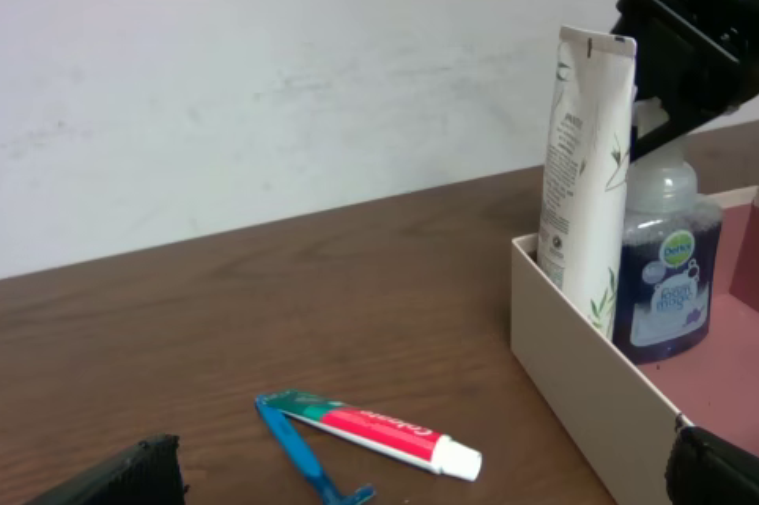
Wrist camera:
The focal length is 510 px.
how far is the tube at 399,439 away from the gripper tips Around 8.1 in.
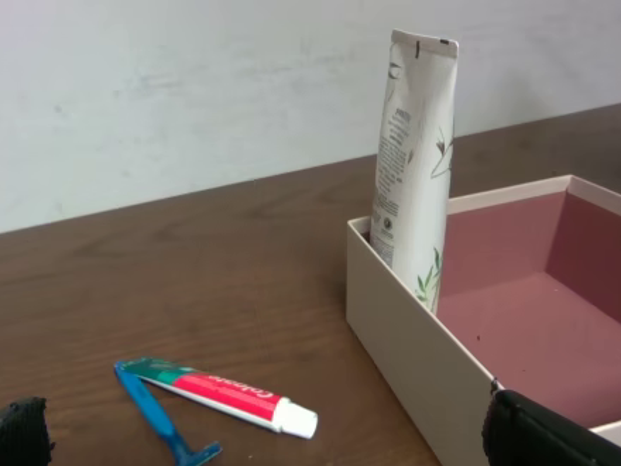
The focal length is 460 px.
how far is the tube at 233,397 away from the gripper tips Around 8.2 in.
